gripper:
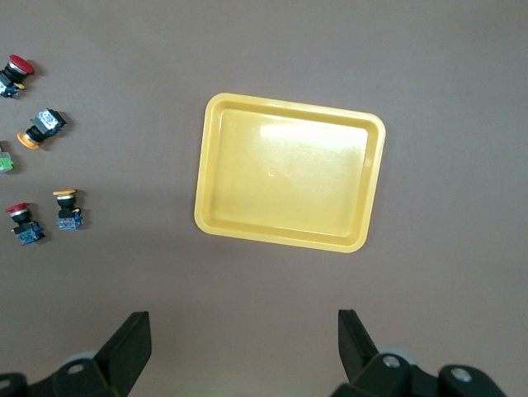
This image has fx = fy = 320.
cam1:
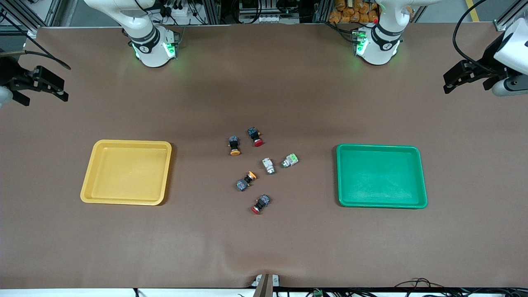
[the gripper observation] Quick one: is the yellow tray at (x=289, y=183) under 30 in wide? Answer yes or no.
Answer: yes
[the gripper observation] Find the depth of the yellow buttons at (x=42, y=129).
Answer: The yellow buttons at (x=42, y=129) lies at roughly 23.3 in from the camera.
